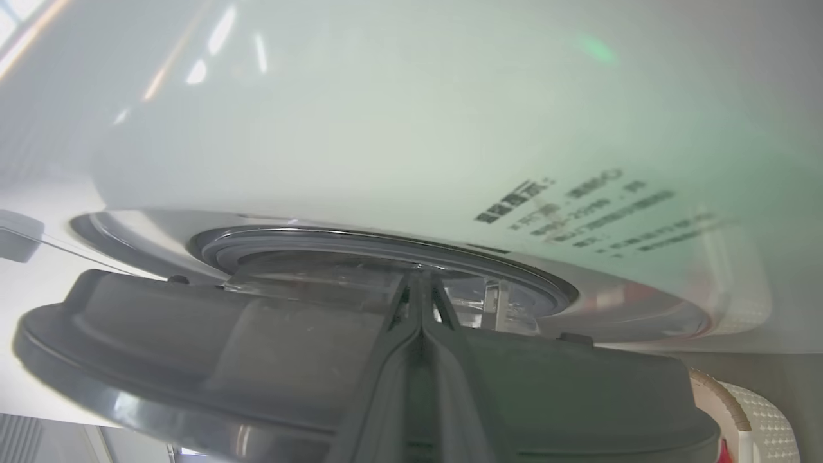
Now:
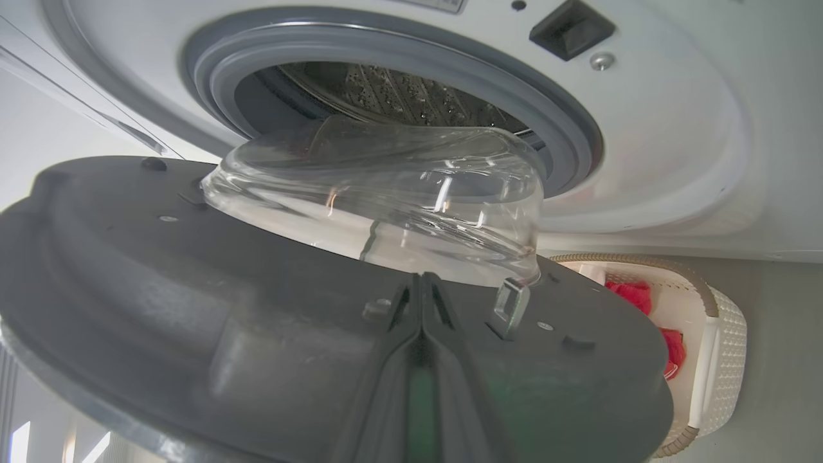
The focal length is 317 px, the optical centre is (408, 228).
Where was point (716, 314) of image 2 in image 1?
[748, 427]
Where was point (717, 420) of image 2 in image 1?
out of view
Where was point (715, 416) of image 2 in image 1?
out of view
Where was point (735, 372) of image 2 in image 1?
out of view
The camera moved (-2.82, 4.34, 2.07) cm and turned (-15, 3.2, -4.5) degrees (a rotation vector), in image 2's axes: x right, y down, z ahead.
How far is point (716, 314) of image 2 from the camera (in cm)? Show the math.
Match in image 1: (748, 427)
Lens distortion: too large to triangulate
Depth ~ 29.5 cm
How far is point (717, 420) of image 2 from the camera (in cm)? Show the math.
Match in image 1: out of view, so can't triangulate
Depth ~ 30.3 cm
